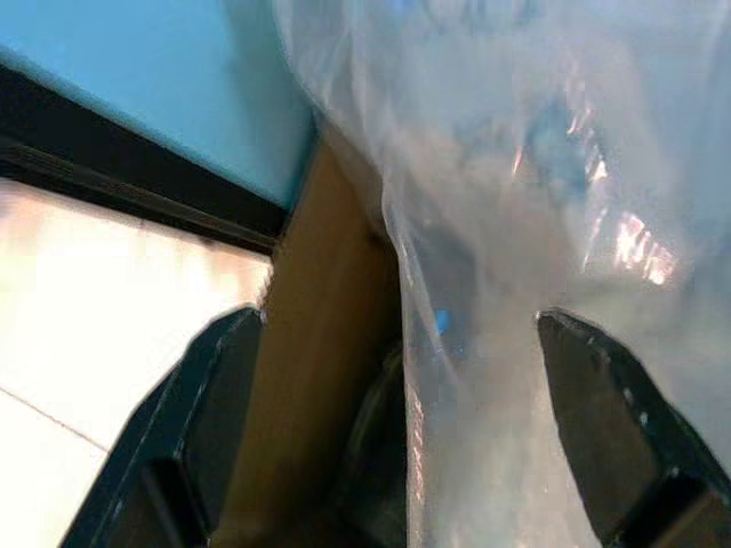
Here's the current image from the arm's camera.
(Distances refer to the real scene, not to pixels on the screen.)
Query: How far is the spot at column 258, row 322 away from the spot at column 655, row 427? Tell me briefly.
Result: roughly 80 millimetres
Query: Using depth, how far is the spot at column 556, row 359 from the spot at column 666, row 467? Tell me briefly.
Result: Around 34 millimetres.
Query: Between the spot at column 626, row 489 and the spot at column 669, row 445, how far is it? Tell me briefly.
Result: About 11 millimetres apart.
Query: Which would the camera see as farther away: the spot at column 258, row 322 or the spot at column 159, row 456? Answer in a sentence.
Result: The farther one is the spot at column 258, row 322.
